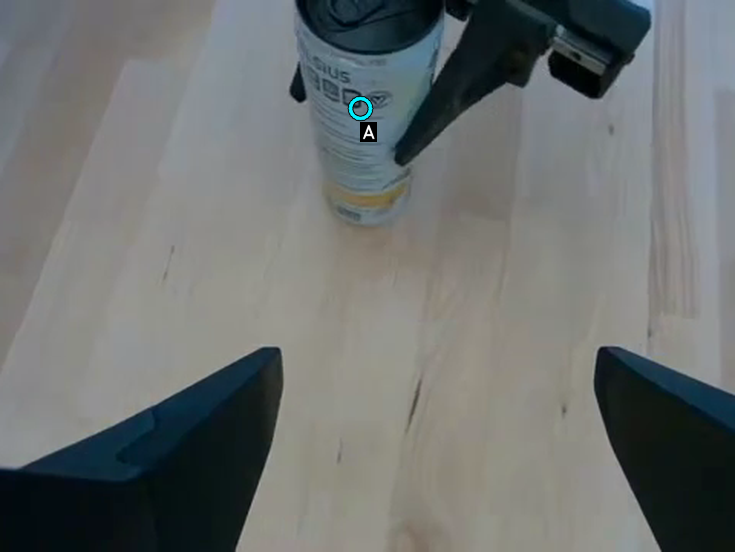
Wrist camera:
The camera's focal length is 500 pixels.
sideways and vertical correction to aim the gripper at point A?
Left 22 mm, then up 53 mm
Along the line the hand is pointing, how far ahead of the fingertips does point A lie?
120 mm
